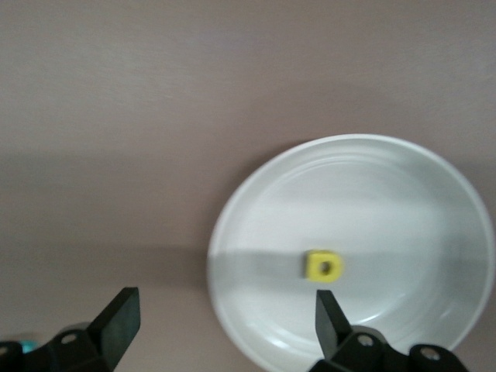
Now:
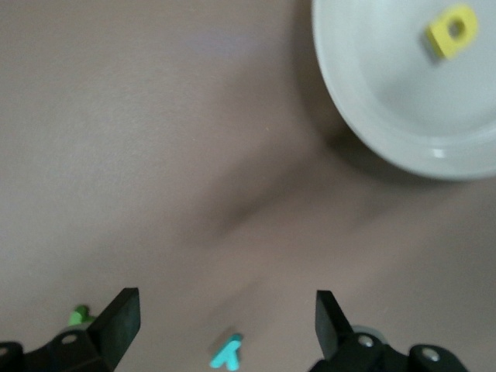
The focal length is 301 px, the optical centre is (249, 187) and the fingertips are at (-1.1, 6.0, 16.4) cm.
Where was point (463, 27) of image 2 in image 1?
[331, 270]
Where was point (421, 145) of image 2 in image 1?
[266, 326]
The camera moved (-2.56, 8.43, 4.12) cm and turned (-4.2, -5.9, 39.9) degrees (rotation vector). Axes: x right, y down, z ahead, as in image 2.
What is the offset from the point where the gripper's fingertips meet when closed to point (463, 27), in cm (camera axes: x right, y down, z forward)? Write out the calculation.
Same point in image 1: (331, 270)
Lens distortion: small
Without the rotation = (331, 270) rotated by (4.2, 5.9, -39.9) degrees = (390, 167)
Shift in y = 167 − 27 = 140 px
Pixels from centre = 167 − 187 = -20 px
Depth = (focal length × move down − pixels from centre × move ahead) / shift = (301 × 8.43 − (-20) × 4.12) / 140 = (2537.43 − (-82.4)) / 140 = 2619.83 / 140 = 18.7 cm
Right of the camera = (x − centre x) × depth / focal length = (463 − 249) × 18.7 / 301 = 13.3 cm
Down from the camera = (y − centre y) × depth / focal length = (27 − 187) × 18.7 / 301 = -9.9 cm
Offset = (right, down, depth) − fingertips = (13.3, -9.9, 18.7) − (-1.1, 6.0, 16.4) = (14.4, -15.9, 2.3) cm
Would the fingertips close on that exact spot? no
